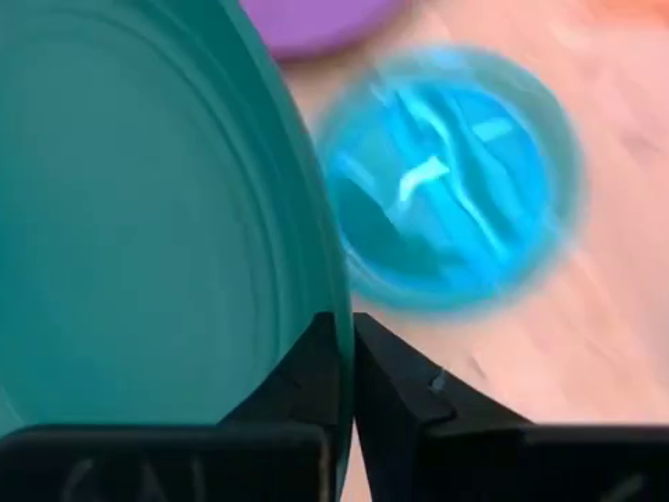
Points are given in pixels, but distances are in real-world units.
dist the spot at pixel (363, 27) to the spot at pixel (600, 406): 26 centimeters.
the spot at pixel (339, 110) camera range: 29 centimeters.
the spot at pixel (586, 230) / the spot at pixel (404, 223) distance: 10 centimeters.
